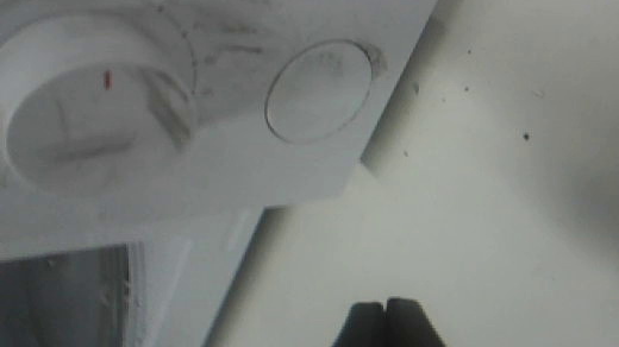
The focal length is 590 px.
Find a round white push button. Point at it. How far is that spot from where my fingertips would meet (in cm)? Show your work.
Where the fingertips would meet: pixel (381, 345), depth ≈ 12.0 cm
Round white push button: pixel (318, 92), depth ≈ 16.8 cm
Ahead = object depth − fingertip depth = 16.8 − 12.0 = 4.8 cm
Right of the fingertips ≈ -1.8 cm
Down from the fingertips ≈ -5.9 cm
Total distance = √(ahead² + right² + down²) = √(4.8² + (-1.8)² + (-5.9)²) = 7.8 cm
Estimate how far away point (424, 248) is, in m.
0.210
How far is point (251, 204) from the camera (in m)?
0.186
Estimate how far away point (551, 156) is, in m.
0.169
